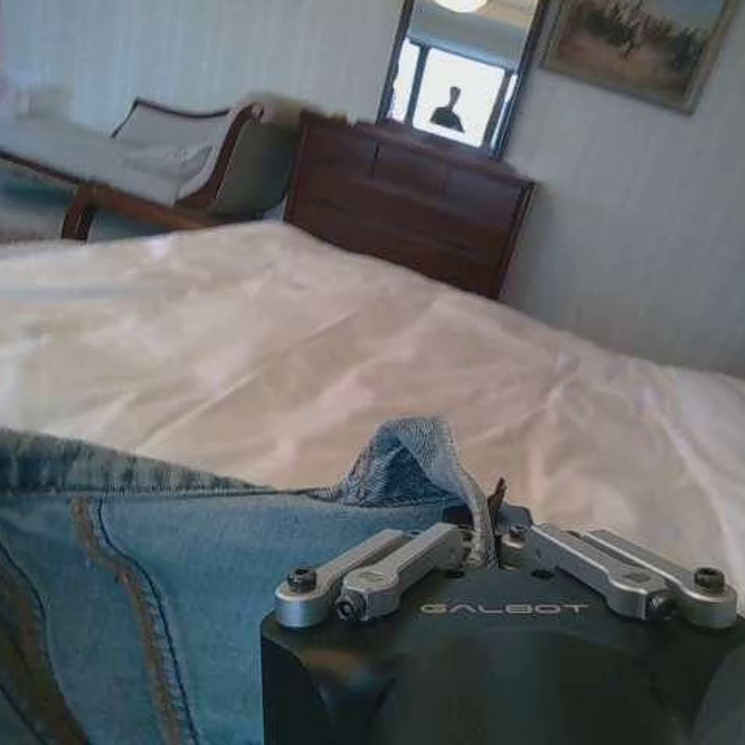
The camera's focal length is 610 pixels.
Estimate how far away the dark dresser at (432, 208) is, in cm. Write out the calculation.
Actual span: about 112.1 cm
Edges: (296, 163), (516, 237)
Span in the image = sqrt((516 - 296)^2 + (237 - 163)^2) = 232 px
Distance from the camera = focal length * actual span / span in the image = 610 * 112.1 / 232 = 294.7 cm
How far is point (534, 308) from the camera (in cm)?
338.4
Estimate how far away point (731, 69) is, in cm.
287.1
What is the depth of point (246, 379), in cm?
72.4
